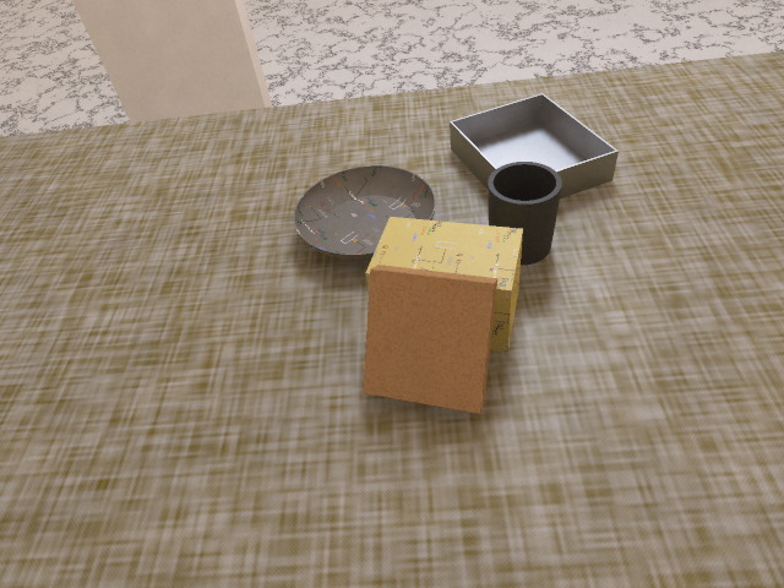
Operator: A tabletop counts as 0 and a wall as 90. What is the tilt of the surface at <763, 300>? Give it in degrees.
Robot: 0
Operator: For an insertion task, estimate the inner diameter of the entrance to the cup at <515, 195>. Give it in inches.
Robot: 2.0
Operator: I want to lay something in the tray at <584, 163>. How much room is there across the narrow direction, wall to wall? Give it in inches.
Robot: 4.4
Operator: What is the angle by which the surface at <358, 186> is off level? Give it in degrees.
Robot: 39
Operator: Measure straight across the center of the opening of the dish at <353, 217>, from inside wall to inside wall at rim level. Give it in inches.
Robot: 5.3
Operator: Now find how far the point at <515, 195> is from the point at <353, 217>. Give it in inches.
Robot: 6.4
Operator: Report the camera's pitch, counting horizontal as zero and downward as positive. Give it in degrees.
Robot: 46
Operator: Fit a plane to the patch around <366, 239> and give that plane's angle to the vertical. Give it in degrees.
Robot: 90
